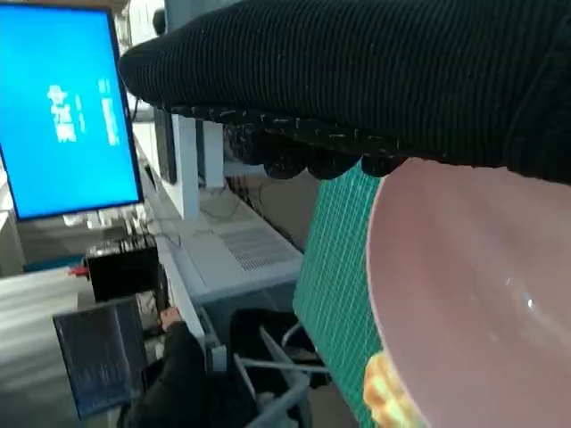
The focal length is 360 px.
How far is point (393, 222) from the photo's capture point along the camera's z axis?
18.7 centimetres

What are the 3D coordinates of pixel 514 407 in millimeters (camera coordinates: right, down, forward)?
(103, 88, 161)

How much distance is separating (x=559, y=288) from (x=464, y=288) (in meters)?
0.041

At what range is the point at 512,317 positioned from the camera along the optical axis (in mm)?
177

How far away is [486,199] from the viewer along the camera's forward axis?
168 millimetres

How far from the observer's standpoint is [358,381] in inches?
15.84

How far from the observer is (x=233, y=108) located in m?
0.075

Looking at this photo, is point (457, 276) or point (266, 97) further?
point (457, 276)

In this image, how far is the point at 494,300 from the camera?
0.598 feet

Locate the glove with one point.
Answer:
(358, 80)

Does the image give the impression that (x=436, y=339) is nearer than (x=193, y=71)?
No

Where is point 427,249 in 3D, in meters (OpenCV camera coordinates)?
(0.076, 0.019, 0.191)

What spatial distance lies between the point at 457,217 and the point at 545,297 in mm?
53

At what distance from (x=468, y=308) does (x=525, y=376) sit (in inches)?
1.46

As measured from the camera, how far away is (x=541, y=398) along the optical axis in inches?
6.14

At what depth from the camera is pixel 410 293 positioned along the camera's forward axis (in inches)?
7.63

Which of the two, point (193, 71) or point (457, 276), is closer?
point (193, 71)

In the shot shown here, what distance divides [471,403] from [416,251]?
77mm
